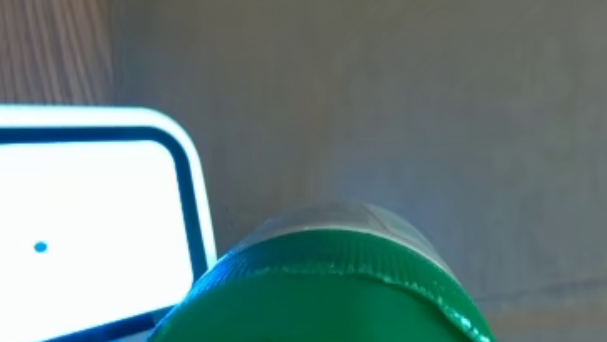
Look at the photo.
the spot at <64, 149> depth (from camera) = 183 mm
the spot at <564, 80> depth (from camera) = 199 mm
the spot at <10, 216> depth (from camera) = 169 mm
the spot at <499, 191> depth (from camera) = 207 mm
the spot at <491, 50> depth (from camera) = 216 mm
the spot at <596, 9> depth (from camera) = 197 mm
